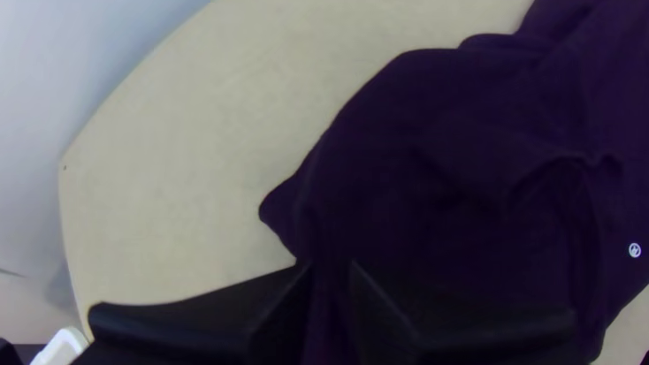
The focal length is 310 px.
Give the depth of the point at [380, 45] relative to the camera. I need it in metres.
Approximately 0.212 metres
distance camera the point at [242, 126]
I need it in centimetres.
Approximately 22.5 centimetres
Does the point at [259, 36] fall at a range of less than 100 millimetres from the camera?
Nope
